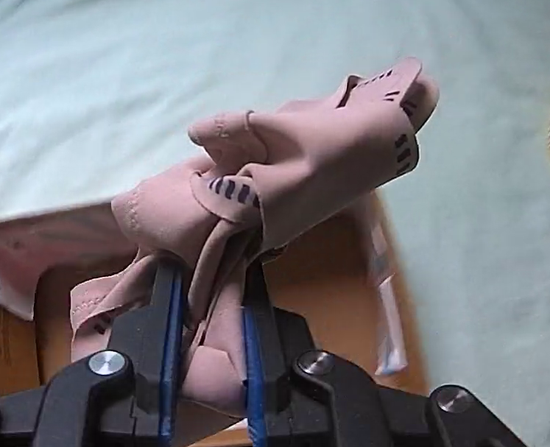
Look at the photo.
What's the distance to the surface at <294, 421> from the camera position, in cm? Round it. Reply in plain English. Seen from the camera, the surface at <294, 421> lies at a depth of 7 centimeters.
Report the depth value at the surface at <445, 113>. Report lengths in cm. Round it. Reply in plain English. The distance from the camera to the surface at <445, 113> is 40 centimeters.
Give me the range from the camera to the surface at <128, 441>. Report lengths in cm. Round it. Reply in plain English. Measured from the camera, the surface at <128, 441> is 7 centimeters away.
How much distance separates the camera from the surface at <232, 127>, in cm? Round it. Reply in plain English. The distance between the lens and the surface at <232, 127> is 11 centimeters.
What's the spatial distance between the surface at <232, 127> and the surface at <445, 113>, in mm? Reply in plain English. The actual distance between the surface at <232, 127> and the surface at <445, 113> is close to 341 millimeters.
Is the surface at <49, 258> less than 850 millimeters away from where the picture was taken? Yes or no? yes
